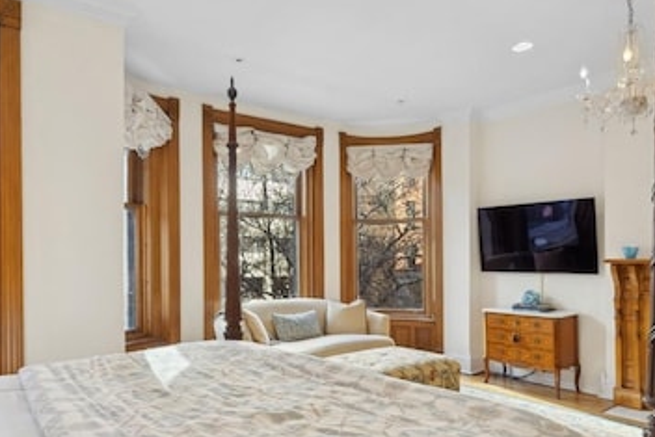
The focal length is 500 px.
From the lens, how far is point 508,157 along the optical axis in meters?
5.22

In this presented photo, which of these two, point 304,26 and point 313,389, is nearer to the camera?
point 313,389

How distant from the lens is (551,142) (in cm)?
490

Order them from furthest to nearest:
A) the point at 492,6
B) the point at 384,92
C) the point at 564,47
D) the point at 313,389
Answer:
the point at 384,92 → the point at 564,47 → the point at 492,6 → the point at 313,389

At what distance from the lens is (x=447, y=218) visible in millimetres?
5464

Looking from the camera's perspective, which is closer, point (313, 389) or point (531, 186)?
point (313, 389)

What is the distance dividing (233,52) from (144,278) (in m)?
2.07

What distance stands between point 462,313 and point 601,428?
1.88 meters

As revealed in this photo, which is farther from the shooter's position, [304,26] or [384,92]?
[384,92]

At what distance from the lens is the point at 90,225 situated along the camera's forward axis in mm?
3028

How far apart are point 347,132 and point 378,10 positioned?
2.58 metres

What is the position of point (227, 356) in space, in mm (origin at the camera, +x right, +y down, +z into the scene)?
(-414, 572, 2011)

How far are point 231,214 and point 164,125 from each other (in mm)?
1495

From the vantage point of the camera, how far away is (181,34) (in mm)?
3458

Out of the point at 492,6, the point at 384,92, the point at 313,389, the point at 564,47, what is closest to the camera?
the point at 313,389

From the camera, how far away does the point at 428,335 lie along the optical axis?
17.7 feet

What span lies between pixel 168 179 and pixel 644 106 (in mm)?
3533

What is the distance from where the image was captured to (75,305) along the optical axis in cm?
294

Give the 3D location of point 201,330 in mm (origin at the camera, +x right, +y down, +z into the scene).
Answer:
(-1156, 1029, 4464)

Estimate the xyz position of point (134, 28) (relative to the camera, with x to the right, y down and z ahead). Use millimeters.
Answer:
(-1294, -1258, 3364)

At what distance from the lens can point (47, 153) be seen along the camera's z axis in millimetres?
2902

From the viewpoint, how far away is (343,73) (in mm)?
4265

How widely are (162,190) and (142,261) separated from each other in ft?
2.14
